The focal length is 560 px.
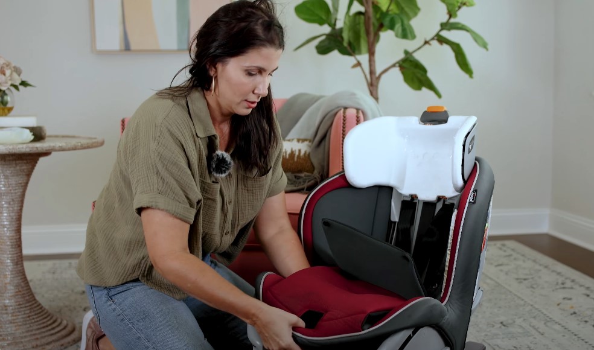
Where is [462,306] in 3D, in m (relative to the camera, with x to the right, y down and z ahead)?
(0.30, 0.24, 1.04)

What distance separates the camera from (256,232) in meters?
1.39

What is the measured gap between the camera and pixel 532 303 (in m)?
2.18

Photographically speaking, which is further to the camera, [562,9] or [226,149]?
[562,9]

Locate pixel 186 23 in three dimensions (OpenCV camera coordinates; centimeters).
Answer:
(-58, -79, 294)

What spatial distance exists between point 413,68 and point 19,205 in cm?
183

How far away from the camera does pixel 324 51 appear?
273 cm

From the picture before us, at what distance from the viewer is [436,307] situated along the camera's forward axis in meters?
0.92

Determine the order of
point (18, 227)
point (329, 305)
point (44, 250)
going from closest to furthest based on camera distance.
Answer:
point (329, 305) < point (18, 227) < point (44, 250)

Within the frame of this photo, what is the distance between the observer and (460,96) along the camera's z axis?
321 cm

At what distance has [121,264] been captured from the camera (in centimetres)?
116

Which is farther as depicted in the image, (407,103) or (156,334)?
(407,103)

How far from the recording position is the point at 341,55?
3082 millimetres

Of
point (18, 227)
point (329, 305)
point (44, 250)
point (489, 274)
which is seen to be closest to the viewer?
point (329, 305)

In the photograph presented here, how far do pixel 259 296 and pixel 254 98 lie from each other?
395 millimetres

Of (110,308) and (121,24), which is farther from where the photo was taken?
(121,24)

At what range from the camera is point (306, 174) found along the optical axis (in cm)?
227

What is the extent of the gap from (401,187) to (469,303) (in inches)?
12.7

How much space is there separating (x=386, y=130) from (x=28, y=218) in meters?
2.42

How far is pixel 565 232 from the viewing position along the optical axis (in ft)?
10.5

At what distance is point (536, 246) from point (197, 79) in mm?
2446

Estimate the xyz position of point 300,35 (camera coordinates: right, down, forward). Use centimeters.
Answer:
(2, -75, 305)

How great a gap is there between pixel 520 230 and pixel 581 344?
1.60 metres
